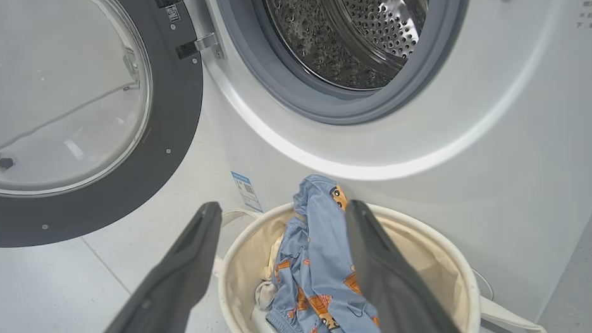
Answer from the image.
The door at (x=165, y=129) — depth in cm? It's about 49 cm away.
Find the drum. Give the pixel, then the depth in cm. (x=361, y=14), 67 cm
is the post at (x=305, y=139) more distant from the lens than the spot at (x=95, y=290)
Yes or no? There isn't a post in this view.
